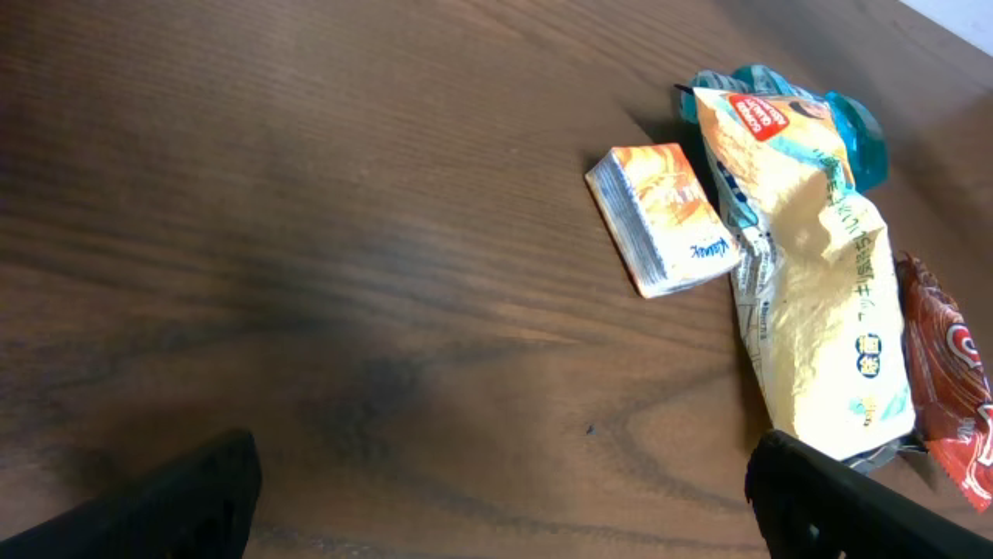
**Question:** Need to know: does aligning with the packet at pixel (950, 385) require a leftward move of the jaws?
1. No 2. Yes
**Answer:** 1. No

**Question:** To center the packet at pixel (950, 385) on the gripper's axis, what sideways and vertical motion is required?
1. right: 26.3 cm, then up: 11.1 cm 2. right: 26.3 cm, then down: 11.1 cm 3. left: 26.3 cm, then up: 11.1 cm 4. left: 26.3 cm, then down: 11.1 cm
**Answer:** 2. right: 26.3 cm, then down: 11.1 cm

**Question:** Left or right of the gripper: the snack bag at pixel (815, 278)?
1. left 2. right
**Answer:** 2. right

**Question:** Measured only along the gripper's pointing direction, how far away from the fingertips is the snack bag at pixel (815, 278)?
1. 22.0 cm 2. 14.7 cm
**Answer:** 2. 14.7 cm

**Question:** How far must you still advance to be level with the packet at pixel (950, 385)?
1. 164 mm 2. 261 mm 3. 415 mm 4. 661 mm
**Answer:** 1. 164 mm

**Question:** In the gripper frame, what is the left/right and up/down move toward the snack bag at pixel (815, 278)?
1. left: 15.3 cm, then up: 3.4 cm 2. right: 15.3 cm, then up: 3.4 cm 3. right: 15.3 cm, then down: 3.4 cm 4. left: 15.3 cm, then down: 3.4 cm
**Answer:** 3. right: 15.3 cm, then down: 3.4 cm

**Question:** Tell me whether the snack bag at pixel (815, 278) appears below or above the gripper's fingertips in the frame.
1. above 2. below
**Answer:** 1. above

